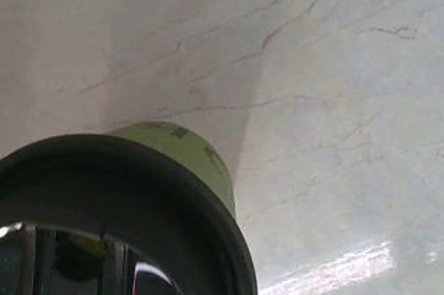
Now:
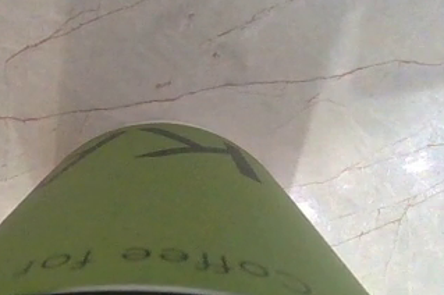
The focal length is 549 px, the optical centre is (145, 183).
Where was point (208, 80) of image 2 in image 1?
[187, 106]
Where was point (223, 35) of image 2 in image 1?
[194, 81]
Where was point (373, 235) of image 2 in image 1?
[291, 203]
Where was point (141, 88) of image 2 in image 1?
[150, 110]
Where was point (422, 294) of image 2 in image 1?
[326, 243]
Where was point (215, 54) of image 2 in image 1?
[190, 92]
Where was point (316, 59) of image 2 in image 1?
[247, 95]
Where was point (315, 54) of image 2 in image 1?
[246, 92]
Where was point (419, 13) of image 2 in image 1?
[304, 69]
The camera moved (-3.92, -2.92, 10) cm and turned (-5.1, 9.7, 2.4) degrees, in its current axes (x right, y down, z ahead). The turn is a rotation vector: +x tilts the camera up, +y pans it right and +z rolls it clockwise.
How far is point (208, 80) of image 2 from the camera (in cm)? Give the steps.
In image 1: (187, 106)
Lens distortion: small
Corrected for the turn = (187, 106) rotated by (5.1, -9.7, -2.4) degrees = (89, 55)
Shift in x = 89 − 208 = -119 px
Pixels from centre = 89 − 145 = -56 px
Depth = (focal length × move right − pixels from centre × move ahead) ÷ shift = (549 × (-3.92) − (-56) × 10) ÷ (-119) = (-2152.08 − (-560)) ÷ (-119) = -1592.08 ÷ (-119) = 13.4 cm
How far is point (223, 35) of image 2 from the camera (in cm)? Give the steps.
In image 1: (194, 81)
Lens distortion: small
Corrected for the turn = (194, 81) rotated by (5.1, -9.7, -2.4) degrees = (95, 29)
Shift in x = 95 − 223 = -128 px
Pixels from centre = 95 − 145 = -50 px
Depth = (focal length × move right − pixels from centre × move ahead) ÷ shift = (549 × (-3.92) − (-50) × 10) ÷ (-128) = (-2152.08 − (-500)) ÷ (-128) = -1652.08 ÷ (-128) = 12.9 cm
